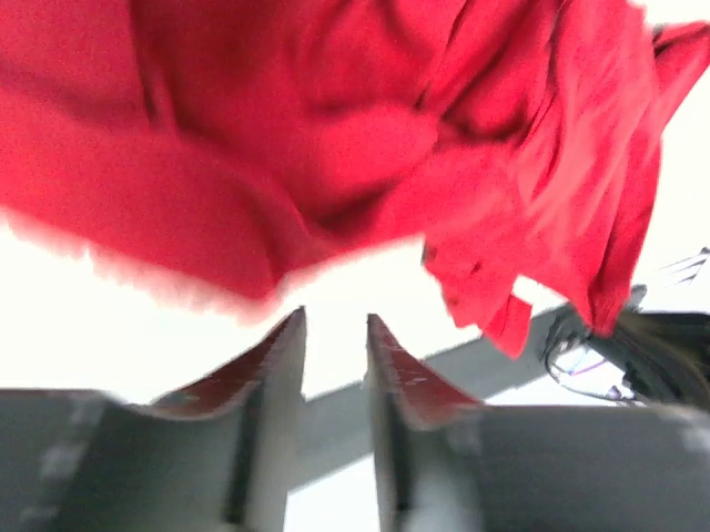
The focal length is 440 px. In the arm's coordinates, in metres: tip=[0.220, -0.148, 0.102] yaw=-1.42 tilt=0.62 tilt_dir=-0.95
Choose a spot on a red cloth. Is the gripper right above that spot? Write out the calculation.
Red cloth: at (233, 144)
Where the gripper would land: (252, 223)
Gap right in the picture ≈ -0.001 m
Gap up in the picture ≈ 0.038 m
Picture right, in the arm's axes = (cos(yaw), sin(yaw)) = (cos(-1.42), sin(-1.42)) = (0.150, -0.989)
Picture up, in the arm's axes = (-sin(yaw), cos(yaw)) = (0.989, 0.150)
Move = gap right × picture right + gap up × picture up = -0.001 × (0.150, -0.989) + 0.038 × (0.989, 0.150) = (0.037, 0.007) m
Goal = tip + move = (0.220, -0.148) + (0.037, 0.007) = (0.257, -0.141) m
Length of the move = √(0.037² + 0.007²) = 0.038 m
Lined up (within 0.02 m)? 0.038 ≥ 0.02, so no
